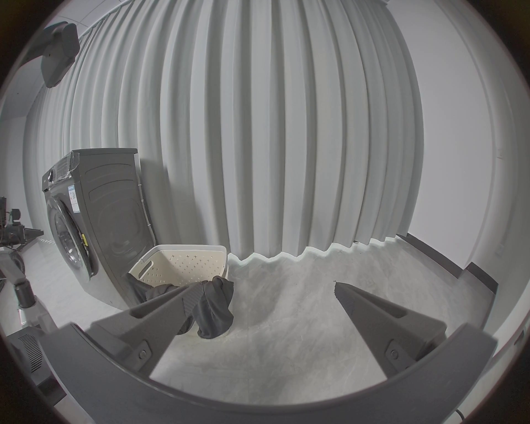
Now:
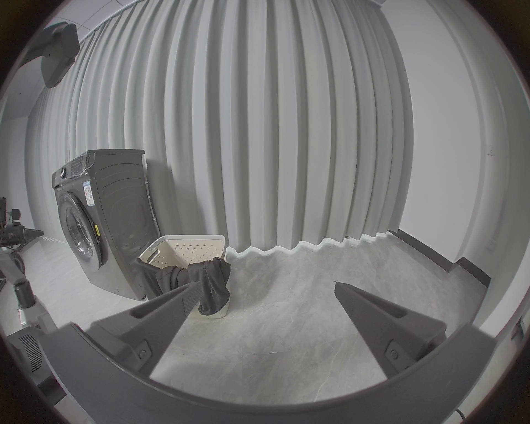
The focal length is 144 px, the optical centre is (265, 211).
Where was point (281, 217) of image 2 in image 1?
[288, 222]
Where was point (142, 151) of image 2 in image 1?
[135, 150]
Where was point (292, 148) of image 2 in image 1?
[300, 146]
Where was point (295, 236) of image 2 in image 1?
[302, 242]
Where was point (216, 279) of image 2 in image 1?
[216, 302]
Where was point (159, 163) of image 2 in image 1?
[154, 163]
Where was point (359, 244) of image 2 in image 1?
[368, 250]
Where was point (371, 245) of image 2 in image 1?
[380, 250]
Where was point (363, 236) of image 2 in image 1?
[371, 241]
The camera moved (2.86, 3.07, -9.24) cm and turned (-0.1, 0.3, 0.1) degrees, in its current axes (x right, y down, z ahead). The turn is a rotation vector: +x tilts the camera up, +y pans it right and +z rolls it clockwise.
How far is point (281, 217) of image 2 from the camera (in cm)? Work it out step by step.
Same point in image 1: (288, 222)
Lens distortion: small
Without the rotation = (288, 222) rotated by (0.1, -0.3, -0.1) degrees = (287, 222)
Parallax in x = 287 − 281 = 6 px, too small to triangulate
Depth ≈ 108.9 cm
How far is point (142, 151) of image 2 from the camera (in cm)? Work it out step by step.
Same point in image 1: (135, 150)
Lens distortion: too large to triangulate
Depth ≈ 68.6 cm
